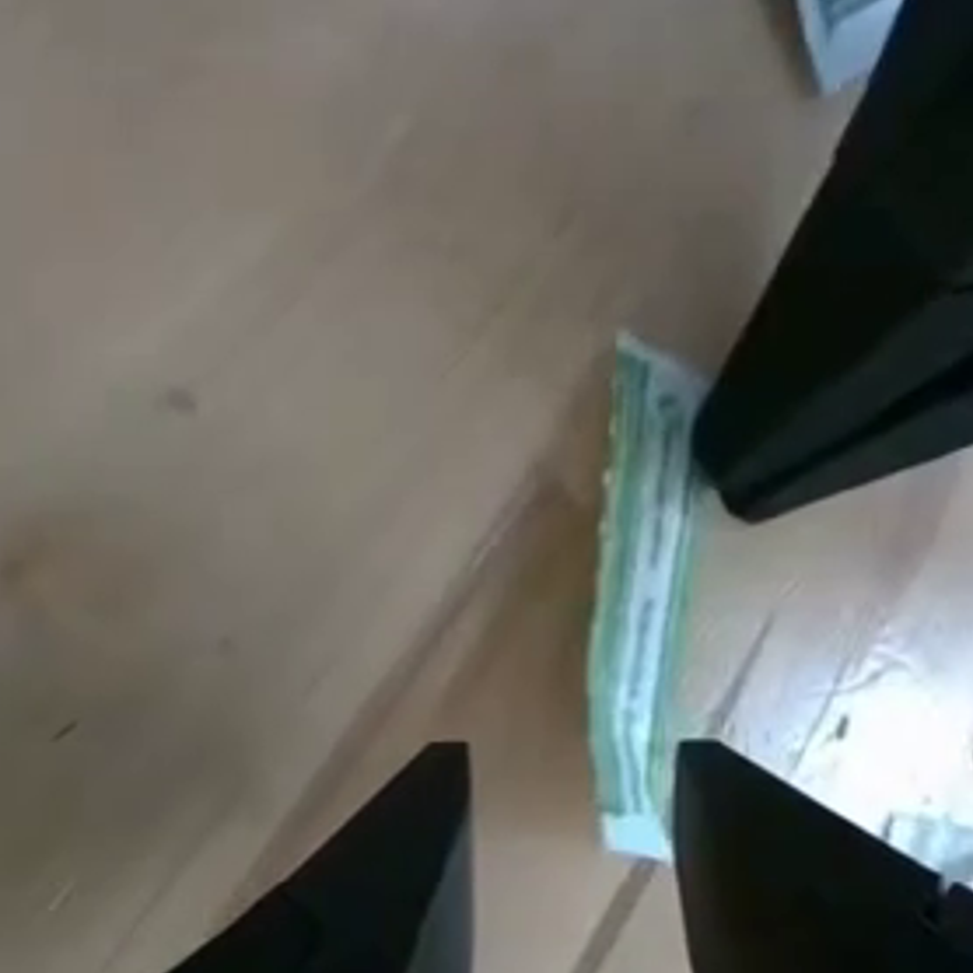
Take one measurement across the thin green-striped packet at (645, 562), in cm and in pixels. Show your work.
Real size ≈ 6.0 cm
Edges: (621, 852), (664, 353)
Size in pixels = √((664 − 621)² + (852 − 353)²) = 501 px
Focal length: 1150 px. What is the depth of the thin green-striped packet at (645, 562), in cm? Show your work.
Depth = focal length × real size ÷ size in pixels = 1150 × 6.0 ÷ 501 = 13.8 cm
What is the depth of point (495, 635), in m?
0.124
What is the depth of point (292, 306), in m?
0.108
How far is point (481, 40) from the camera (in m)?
0.121
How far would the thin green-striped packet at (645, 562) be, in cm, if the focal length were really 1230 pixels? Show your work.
Depth = focal length × real size ÷ size in pixels = 1230 × 6.0 ÷ 501 = 14.7 cm
